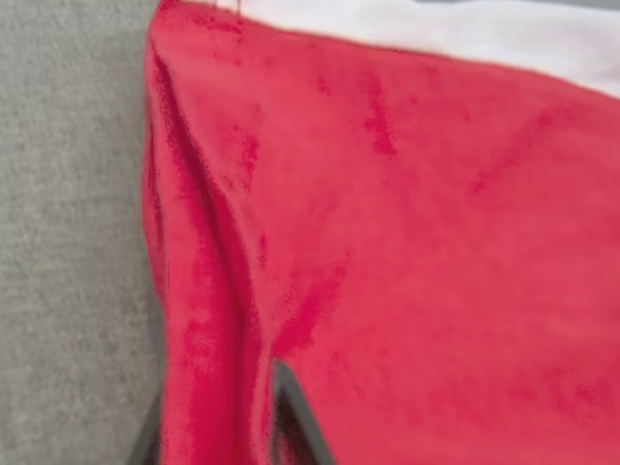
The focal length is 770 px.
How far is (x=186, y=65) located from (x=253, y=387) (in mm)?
78

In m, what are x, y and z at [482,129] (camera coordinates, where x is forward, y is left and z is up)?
(0.164, -0.035, 0.020)

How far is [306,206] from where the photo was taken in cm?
13.9

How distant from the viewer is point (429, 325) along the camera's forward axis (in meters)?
0.128

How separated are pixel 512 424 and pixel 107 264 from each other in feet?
0.236

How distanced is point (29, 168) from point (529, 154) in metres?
0.100

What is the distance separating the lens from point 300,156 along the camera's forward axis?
14.6 centimetres

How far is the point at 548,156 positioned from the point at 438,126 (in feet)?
0.078

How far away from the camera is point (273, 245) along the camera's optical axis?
12.9 cm

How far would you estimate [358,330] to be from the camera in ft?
0.408

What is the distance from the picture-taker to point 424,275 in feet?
0.448

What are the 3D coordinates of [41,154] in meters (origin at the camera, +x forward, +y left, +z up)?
(0.147, 0.052, 0.015)

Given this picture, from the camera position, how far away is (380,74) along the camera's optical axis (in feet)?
0.544

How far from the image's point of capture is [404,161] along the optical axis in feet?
0.506

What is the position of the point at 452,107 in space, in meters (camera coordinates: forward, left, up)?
(0.165, -0.029, 0.025)

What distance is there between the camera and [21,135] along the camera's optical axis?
0.150m

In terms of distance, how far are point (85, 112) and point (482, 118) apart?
8.2 cm
